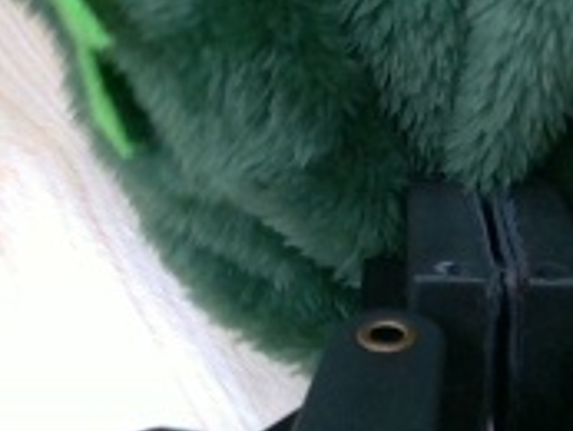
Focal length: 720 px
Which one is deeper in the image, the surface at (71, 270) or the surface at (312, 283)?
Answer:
The surface at (71, 270), it's more distant.
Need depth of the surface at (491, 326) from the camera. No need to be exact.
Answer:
Looks like 7 cm.
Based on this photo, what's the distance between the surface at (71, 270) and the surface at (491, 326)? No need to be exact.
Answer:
approx 9 cm
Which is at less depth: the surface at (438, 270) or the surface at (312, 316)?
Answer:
Looks like the surface at (438, 270).
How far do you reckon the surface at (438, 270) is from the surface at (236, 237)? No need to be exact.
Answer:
That's roughly 3 cm.
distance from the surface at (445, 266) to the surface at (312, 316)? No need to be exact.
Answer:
About 3 cm.
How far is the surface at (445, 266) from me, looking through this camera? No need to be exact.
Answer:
7 cm.
